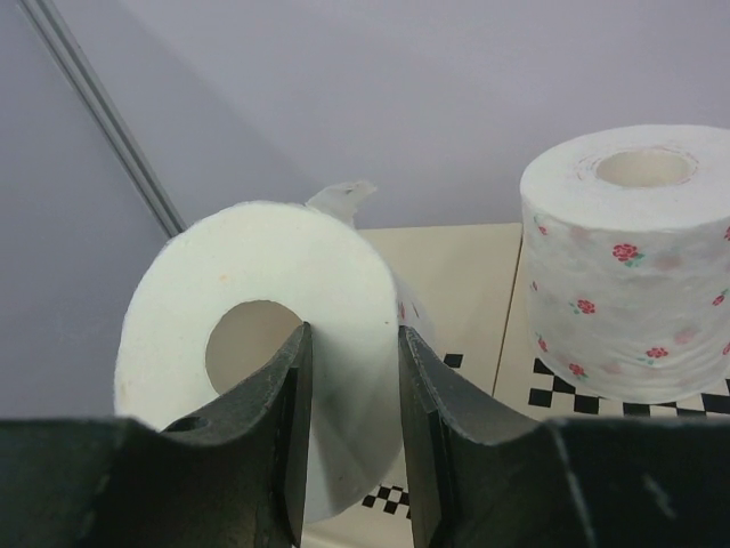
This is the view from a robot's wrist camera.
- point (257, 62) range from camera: 20.5 in
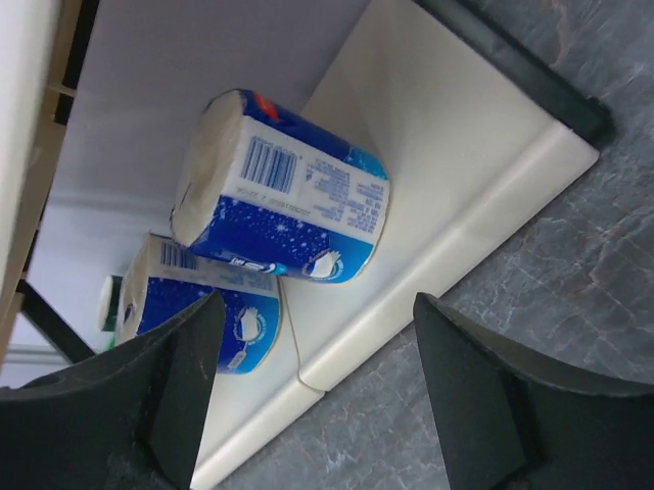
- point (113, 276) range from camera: 23.4 in
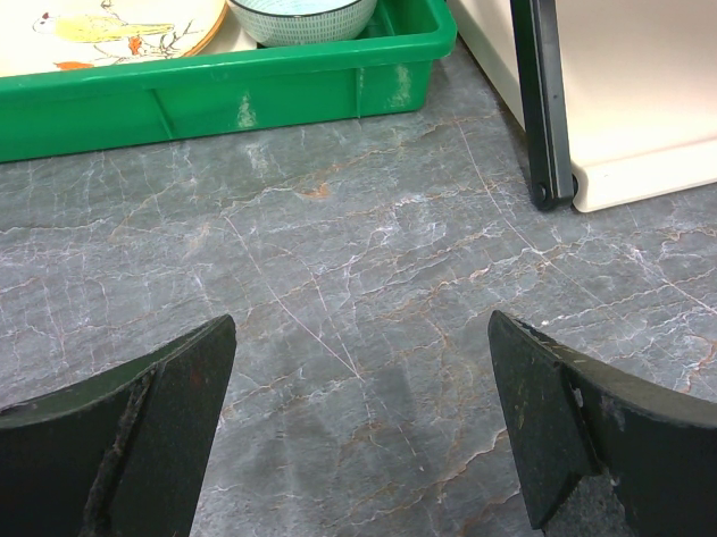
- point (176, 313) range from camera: 9.4 in
